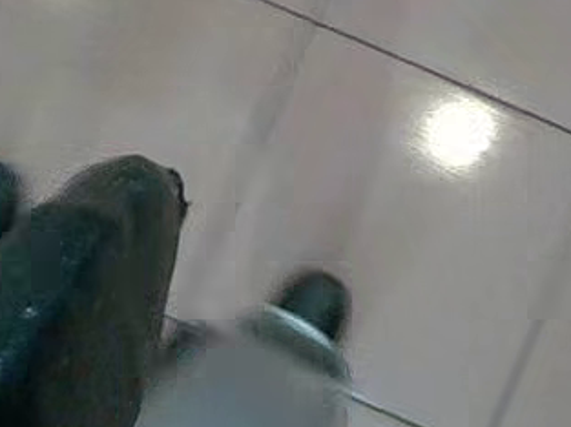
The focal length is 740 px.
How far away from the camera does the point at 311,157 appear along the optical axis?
662mm

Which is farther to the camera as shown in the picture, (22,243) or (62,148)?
(62,148)

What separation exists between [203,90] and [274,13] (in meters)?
0.095

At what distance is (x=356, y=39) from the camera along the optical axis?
2.164 feet

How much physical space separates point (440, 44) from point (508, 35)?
0.062 metres

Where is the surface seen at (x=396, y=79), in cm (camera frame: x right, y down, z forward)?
(10.1, -12.1, 65.6)

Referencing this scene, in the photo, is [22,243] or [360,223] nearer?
[22,243]

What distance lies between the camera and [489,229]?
64.6cm

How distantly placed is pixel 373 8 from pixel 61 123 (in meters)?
0.299

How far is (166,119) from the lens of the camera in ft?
2.206

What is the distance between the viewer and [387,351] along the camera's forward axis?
2.173ft

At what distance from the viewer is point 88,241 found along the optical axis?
7.2cm

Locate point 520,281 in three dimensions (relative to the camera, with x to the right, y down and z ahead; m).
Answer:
(0.208, 0.060, 0.642)

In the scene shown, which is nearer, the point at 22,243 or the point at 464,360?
the point at 22,243

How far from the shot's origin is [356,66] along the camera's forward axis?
25.95 inches

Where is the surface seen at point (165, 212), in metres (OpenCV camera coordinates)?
(-0.015, 0.000, 0.094)

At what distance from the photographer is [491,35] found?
2.128 ft

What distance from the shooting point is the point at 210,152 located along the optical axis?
2.194ft

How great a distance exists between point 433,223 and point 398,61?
15.0 centimetres

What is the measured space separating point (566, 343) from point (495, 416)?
0.291 ft

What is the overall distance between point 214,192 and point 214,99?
0.274ft
